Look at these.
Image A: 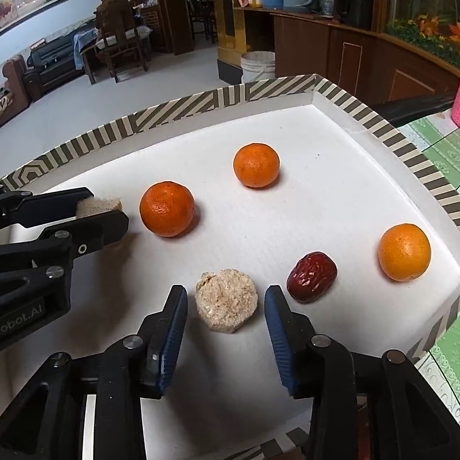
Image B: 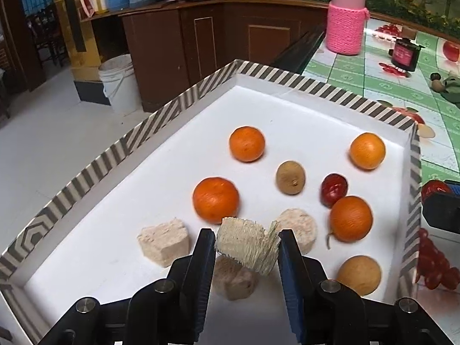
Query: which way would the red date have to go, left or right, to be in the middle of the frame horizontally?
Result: left
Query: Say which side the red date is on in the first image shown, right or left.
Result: right
